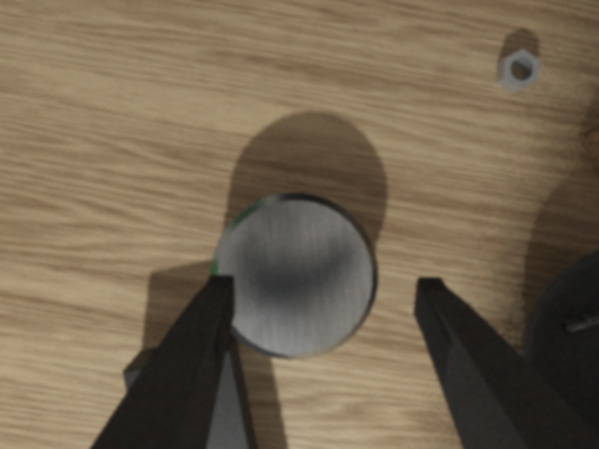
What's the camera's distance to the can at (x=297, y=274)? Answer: About 24.2 centimeters from the camera.
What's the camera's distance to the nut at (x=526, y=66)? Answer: About 27.5 centimeters from the camera.
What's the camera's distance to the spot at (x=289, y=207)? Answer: About 24.0 centimeters from the camera.
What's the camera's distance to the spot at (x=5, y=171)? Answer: About 26.5 centimeters from the camera.
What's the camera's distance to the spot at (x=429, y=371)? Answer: About 28.4 centimeters from the camera.
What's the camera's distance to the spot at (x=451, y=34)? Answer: About 27.6 centimeters from the camera.
